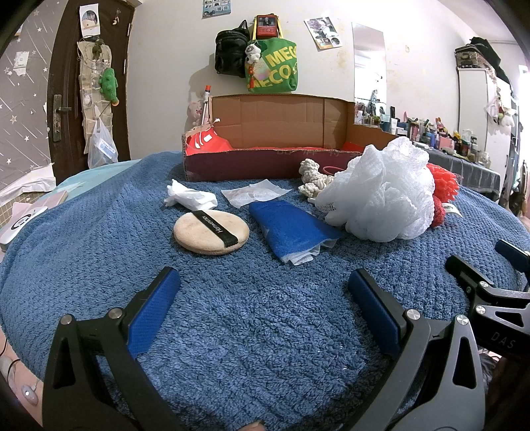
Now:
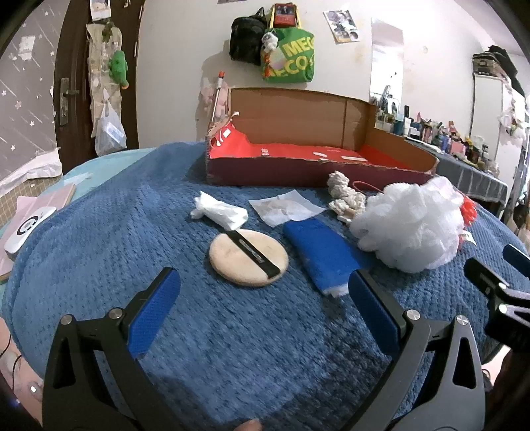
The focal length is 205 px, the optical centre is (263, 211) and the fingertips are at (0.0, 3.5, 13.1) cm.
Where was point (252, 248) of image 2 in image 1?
[213, 222]
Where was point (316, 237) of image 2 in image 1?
[279, 212]
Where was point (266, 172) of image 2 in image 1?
[239, 165]
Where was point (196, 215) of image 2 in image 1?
[169, 202]
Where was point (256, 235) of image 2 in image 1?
[220, 214]
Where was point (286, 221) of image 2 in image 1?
[251, 202]
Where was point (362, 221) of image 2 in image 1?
[327, 194]
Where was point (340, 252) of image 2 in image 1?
[303, 224]
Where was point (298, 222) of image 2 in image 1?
[263, 202]
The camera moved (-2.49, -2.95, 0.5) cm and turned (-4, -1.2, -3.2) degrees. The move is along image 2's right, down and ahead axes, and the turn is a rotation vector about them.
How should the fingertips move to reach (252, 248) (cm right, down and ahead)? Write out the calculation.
In image 1: (213, 222)
Lens distortion: small
With the camera's turn undone = (213, 222) rotated by (4, 1.2, 3.2) degrees = (217, 205)
Parallax in y = 205 - 248 = -43 px
Pixels from centre = 205 - 211 = -6 px
Depth = (focal length * move down - pixels from centre * move ahead) / parallax = (205 * (-2.95) - (-6) * 0.5) / (-43) = (-604.75 - (-3)) / (-43) = -601.75 / (-43) = 14.0 cm
Right of the camera = (x - centre x) * depth / focal length = (252 - 263) * 14.0 / 205 = -0.8 cm
Down from the camera = (y - centre y) * depth / focal length = (248 - 211) * 14.0 / 205 = 2.5 cm
From the fingertips = (right, down, depth) - fingertips = (-0.8, 2.5, 14.0) - (0.0, 3.5, 13.1) = (-0.8, -1.0, 0.9) cm
Between the fingers? maybe
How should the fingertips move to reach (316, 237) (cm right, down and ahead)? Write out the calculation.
In image 1: (279, 212)
Lens distortion: small
With the camera's turn undone = (279, 212) rotated by (4, 1.2, 3.2) degrees = (284, 199)
Parallax in y = 199 - 237 = -38 px
Pixels from centre = 199 - 211 = -12 px
Depth = (focal length * move down - pixels from centre * move ahead) / parallax = (205 * (-2.95) - (-12) * 0.5) / (-38) = (-604.75 - (-6)) / (-38) = -598.75 / (-38) = 15.8 cm
Right of the camera = (x - centre x) * depth / focal length = (316 - 263) * 15.8 / 205 = 4.1 cm
Down from the camera = (y - centre y) * depth / focal length = (237 - 211) * 15.8 / 205 = 2.0 cm
From the fingertips = (right, down, depth) - fingertips = (4.1, 2.0, 15.8) - (0.0, 3.5, 13.1) = (4.1, -1.5, 2.7) cm
Between the fingers? no
